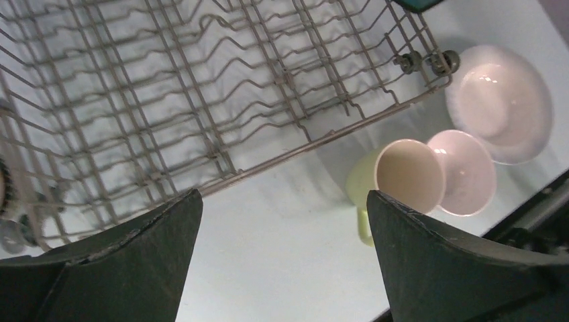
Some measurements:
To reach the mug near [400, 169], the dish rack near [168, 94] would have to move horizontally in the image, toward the right.
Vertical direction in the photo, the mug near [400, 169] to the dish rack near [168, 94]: up.
